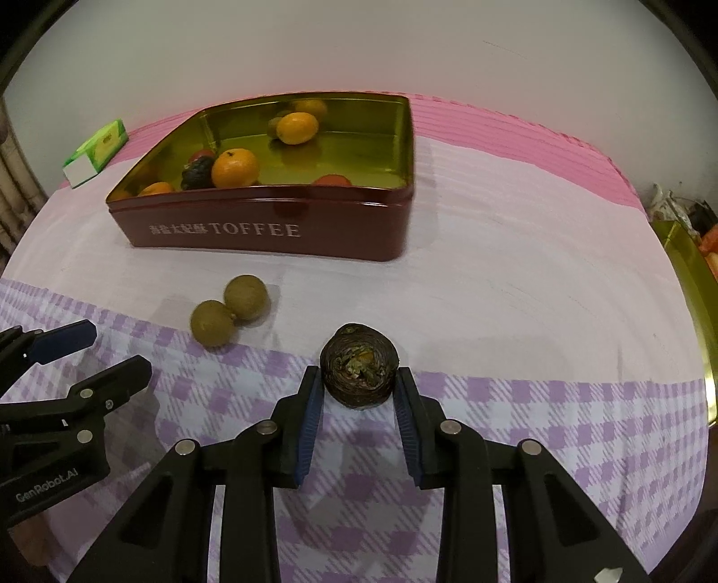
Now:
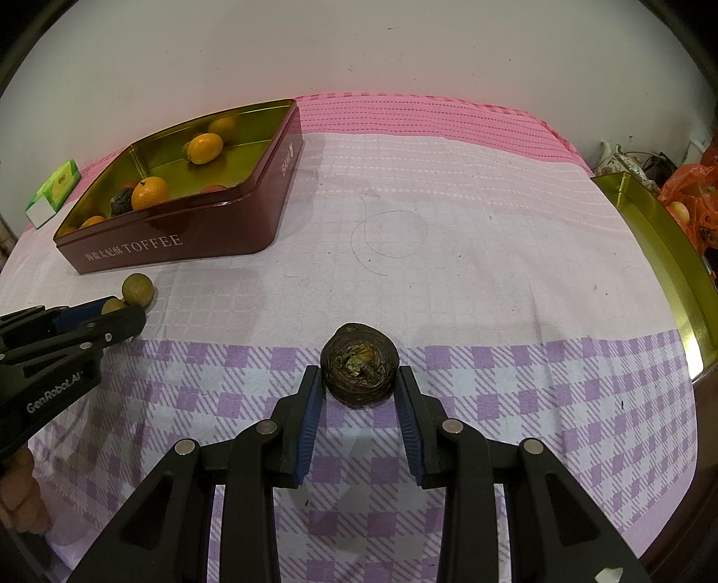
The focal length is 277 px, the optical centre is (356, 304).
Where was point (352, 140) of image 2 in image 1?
[456, 152]
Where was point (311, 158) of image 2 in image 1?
[421, 164]
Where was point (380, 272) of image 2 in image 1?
[514, 305]
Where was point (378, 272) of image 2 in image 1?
[512, 304]
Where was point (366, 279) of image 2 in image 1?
[503, 310]
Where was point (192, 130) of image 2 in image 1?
[275, 106]
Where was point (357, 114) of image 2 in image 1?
[451, 123]
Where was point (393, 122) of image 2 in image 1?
[487, 140]
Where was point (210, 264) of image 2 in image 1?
[331, 266]
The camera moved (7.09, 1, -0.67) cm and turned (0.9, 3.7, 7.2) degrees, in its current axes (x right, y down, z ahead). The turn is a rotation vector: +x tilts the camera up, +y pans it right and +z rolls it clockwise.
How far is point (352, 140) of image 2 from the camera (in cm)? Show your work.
In image 1: (456, 152)
Lens distortion: too large to triangulate
Estimated depth ≈ 25.3 cm
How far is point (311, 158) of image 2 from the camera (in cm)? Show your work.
In image 1: (421, 164)
Lens distortion: too large to triangulate
Estimated depth ≈ 23.2 cm
